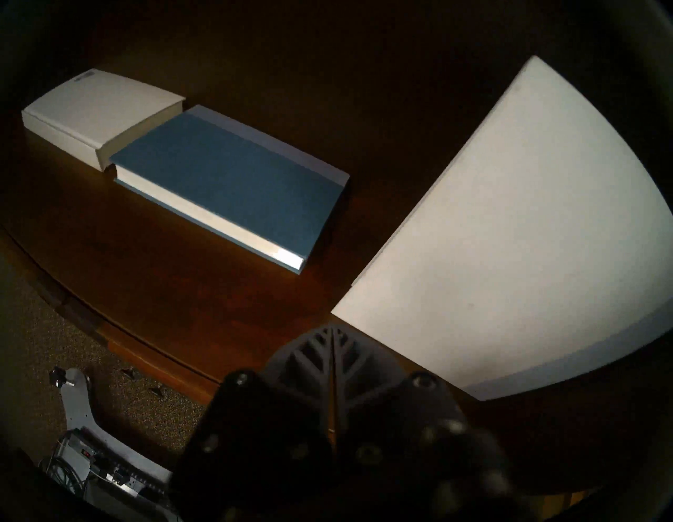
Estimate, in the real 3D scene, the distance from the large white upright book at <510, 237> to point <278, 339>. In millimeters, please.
200
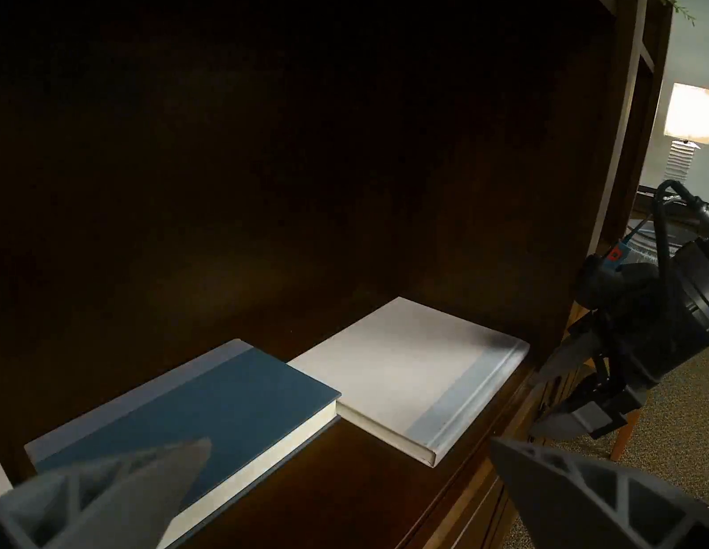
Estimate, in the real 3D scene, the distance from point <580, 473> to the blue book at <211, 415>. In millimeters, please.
352
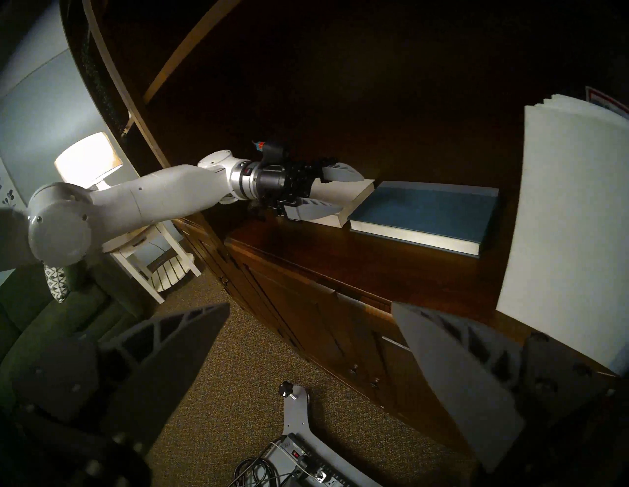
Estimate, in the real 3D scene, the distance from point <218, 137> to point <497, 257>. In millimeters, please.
673
